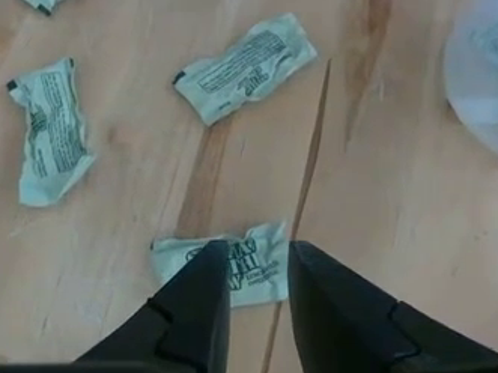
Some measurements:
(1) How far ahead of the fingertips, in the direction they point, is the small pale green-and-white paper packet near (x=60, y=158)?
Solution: About 8 cm
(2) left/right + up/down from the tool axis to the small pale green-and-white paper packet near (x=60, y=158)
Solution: Left: 7 cm, up: 0 cm
